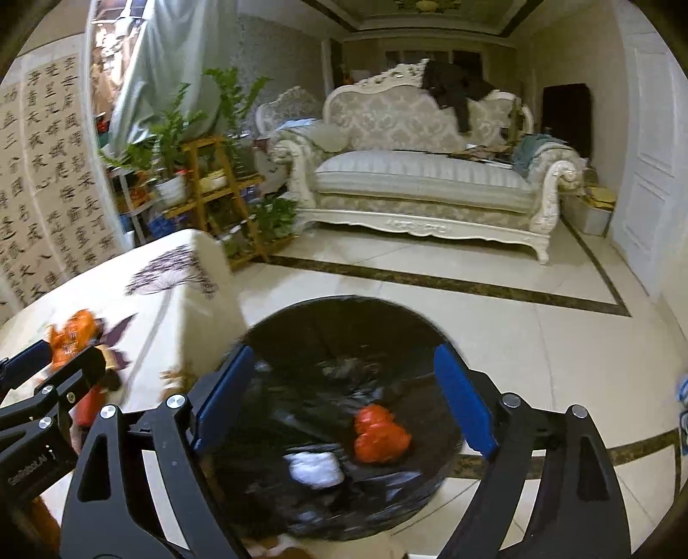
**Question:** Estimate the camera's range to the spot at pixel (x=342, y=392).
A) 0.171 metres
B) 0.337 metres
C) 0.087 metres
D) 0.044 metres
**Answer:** B

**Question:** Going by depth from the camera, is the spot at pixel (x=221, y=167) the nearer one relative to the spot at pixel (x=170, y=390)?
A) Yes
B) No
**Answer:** B

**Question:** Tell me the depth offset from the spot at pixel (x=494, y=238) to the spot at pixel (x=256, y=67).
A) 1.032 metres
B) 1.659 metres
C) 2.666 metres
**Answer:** A

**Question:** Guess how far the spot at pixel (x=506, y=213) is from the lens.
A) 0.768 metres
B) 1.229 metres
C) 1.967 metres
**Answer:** B

